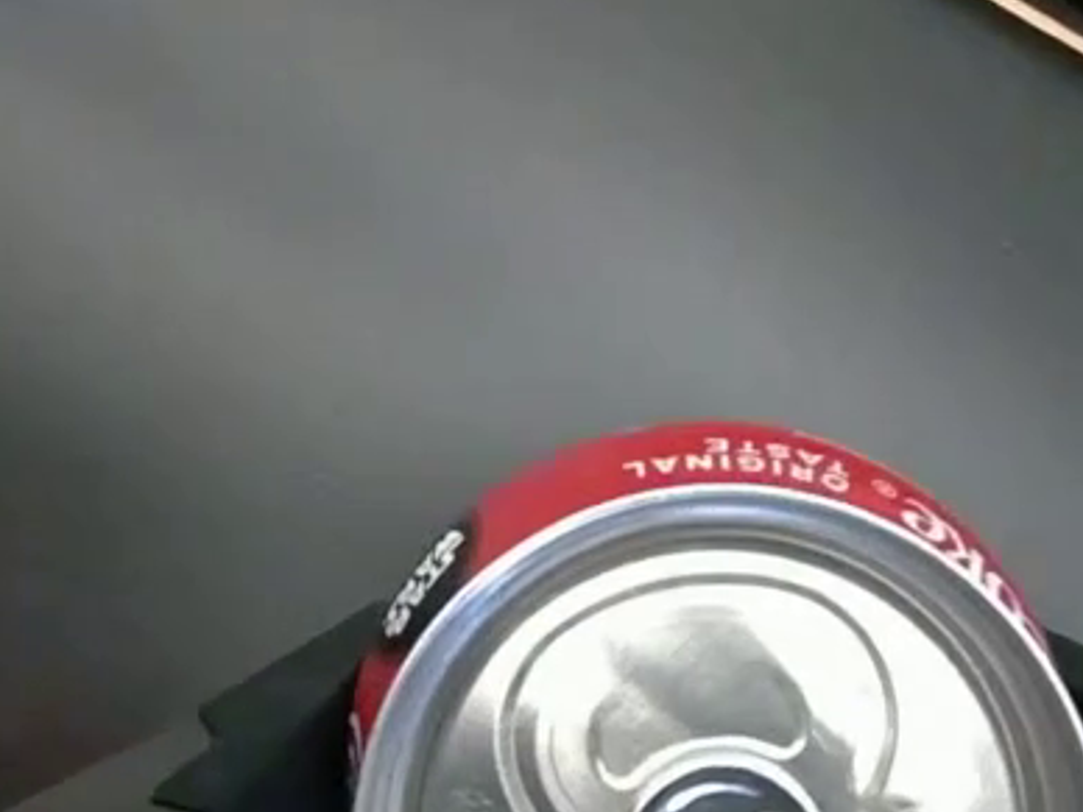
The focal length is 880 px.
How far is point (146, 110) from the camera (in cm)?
18.6
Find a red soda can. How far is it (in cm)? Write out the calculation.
Position in the image: (727, 724)
Edges: (383, 700), (1070, 700)
Size in the image = 1070 − 383 = 687 px
Actual size ≈ 4.3 cm
Depth = focal length × actual size / size in the image = 880 × 4.3 / 687 = 5.5 cm
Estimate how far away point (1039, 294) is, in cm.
17.3
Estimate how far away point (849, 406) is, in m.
0.17
